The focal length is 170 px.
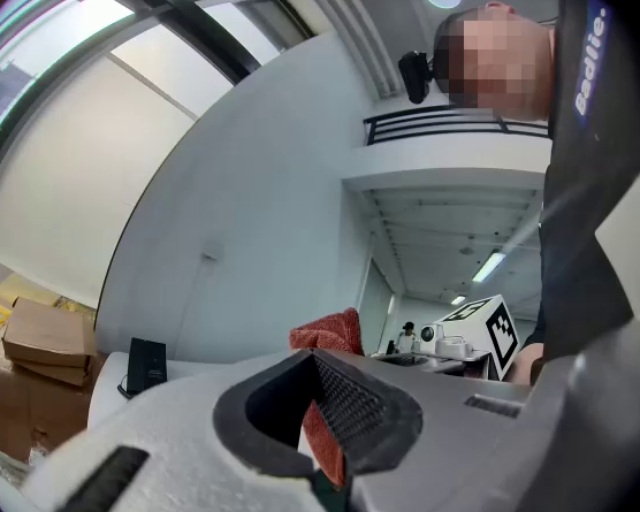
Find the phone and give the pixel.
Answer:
[149,367]

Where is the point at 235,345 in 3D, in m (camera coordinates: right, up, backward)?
(-0.457, -0.488, -0.814)

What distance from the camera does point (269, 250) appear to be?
99.8 cm

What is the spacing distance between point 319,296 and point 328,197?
866mm

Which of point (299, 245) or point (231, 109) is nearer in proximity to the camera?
point (231, 109)

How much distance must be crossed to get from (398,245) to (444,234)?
34.19 inches

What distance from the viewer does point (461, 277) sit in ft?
10.732

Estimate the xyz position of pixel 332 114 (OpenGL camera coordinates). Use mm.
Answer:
(135, 1421, -1479)

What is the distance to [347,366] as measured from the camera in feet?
0.270

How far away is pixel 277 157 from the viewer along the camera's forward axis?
989mm

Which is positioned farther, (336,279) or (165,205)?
(336,279)

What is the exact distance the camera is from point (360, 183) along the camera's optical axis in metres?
1.666

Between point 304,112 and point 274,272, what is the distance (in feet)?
4.118

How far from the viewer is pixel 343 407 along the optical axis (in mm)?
70

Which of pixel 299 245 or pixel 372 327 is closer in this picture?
pixel 299 245

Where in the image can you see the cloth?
(326, 331)

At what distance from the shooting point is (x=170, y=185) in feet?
1.739

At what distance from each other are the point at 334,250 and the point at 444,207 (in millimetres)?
1527

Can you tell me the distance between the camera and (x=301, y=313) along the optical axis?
1268mm
